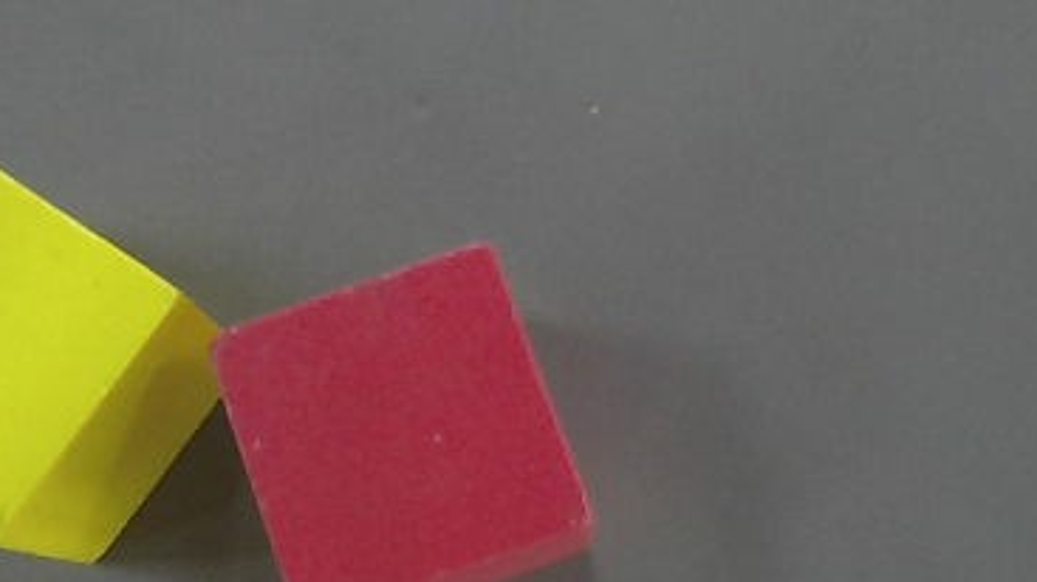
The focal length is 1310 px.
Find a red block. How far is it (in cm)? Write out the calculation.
Position in the image: (394, 422)
Edges: (257, 493), (545, 393)
Size in pixels = √((545 - 257)² + (493 - 393)²) = 305 px
Real size ≈ 4.8 cm
Distance = focal length · real size / size in pixels = 1310 · 4.8 / 305 = 20.6 cm
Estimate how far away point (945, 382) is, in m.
0.262
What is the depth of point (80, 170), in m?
0.267
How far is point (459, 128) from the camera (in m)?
0.269
